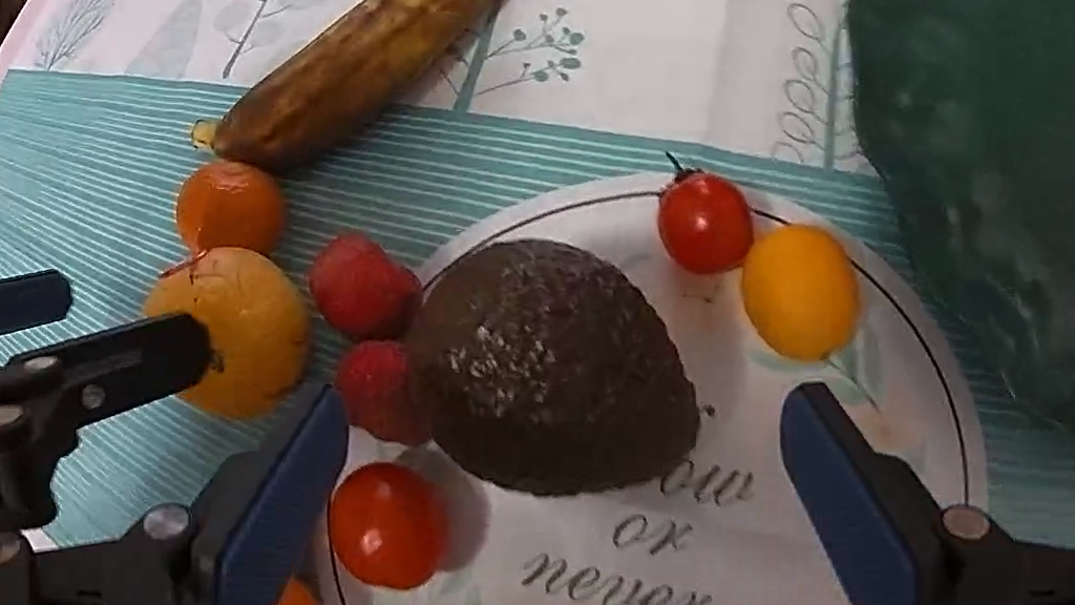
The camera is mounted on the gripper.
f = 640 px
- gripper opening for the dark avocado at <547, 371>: 6 cm
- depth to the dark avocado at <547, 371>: 14 cm
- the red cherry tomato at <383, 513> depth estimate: 15 cm
